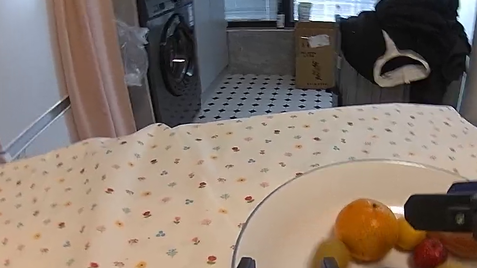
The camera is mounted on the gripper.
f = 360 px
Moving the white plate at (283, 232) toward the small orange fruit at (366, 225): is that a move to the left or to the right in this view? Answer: right
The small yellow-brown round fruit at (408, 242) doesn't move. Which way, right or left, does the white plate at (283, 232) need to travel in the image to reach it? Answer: right
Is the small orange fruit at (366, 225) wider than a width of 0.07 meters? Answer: no
